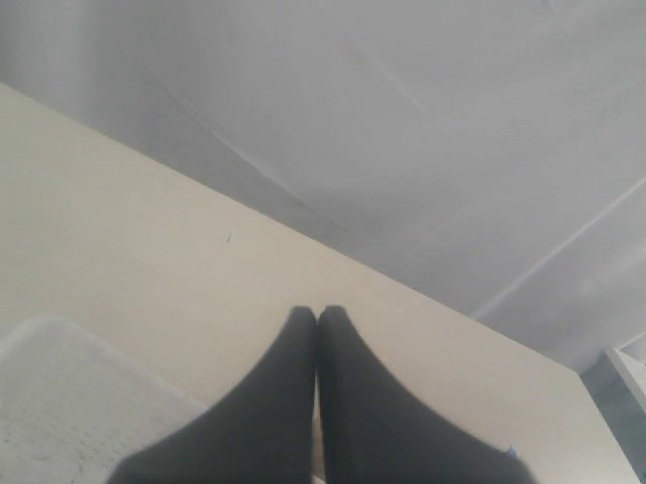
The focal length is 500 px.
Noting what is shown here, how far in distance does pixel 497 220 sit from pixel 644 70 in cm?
36.8

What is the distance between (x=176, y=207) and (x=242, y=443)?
53.5 centimetres

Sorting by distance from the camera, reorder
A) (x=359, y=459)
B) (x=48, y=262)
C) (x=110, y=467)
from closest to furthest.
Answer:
(x=359, y=459) → (x=110, y=467) → (x=48, y=262)

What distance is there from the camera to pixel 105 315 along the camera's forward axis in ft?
1.339

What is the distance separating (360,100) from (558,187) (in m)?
0.470

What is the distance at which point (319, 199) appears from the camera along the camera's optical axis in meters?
0.943

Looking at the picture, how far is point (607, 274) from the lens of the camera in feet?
3.918

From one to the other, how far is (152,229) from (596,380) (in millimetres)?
1369

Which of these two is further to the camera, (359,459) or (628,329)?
(628,329)

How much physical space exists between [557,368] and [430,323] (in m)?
0.392

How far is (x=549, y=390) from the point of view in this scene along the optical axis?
0.889 meters

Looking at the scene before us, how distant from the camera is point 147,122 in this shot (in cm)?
79.2

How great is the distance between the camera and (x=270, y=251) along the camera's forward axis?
62.8 cm

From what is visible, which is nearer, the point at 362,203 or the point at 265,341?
the point at 265,341

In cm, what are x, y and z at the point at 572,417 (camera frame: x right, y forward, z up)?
(43.5, 87.0, -34.3)

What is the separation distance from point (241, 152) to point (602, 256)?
2.825ft

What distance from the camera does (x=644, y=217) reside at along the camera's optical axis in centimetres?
108.9

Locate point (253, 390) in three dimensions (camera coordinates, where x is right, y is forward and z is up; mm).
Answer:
(-10, 77, -26)

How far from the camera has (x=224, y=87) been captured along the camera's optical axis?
0.776 metres

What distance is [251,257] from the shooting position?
23.40 inches

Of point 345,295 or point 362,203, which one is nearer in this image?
point 345,295

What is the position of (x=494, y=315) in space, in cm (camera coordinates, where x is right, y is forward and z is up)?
(42.9, 124.4, -23.7)

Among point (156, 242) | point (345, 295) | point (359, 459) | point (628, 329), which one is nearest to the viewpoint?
point (359, 459)
